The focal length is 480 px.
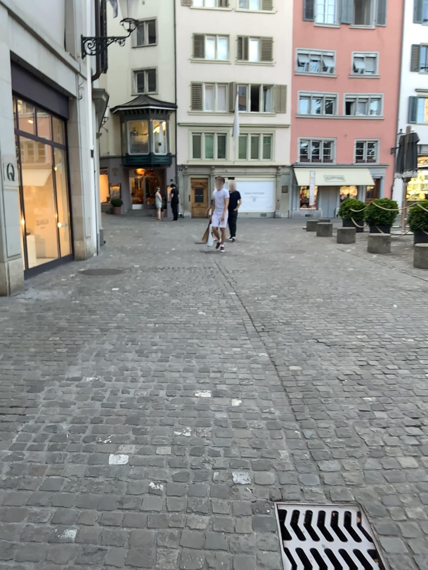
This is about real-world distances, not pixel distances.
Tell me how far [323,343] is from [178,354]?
4.28ft

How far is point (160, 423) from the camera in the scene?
277cm

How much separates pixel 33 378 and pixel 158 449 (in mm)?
1340

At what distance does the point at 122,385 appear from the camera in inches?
130

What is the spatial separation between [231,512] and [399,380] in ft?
6.05

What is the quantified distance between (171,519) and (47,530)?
0.49 metres

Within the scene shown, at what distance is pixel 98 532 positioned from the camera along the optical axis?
188 centimetres

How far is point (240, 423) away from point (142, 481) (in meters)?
0.77

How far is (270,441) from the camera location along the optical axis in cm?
262

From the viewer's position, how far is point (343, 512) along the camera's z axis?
6.81 ft

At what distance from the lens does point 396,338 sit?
433cm

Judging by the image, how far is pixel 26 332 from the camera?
4.42 metres

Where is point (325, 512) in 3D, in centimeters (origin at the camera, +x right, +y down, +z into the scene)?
(49, 102, 208)

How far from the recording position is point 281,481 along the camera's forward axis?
227 centimetres

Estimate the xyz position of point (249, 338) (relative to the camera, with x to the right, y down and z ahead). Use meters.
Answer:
(0.34, 0.55, 4.39)

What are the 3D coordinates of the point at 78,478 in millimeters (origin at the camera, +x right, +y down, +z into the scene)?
(-624, 925, 2209)

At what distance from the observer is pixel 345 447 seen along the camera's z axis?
100 inches
